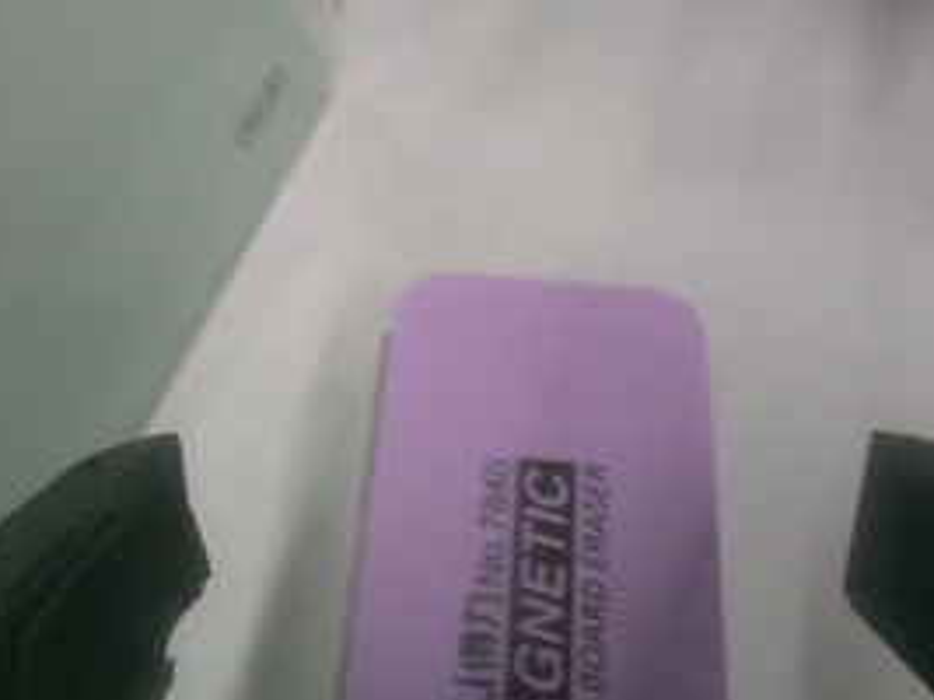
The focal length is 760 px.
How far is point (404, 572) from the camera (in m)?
0.10
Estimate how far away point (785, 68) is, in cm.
18.7
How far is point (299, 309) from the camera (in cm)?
15.3
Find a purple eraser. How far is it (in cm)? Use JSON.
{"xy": [533, 698], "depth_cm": 9.7}
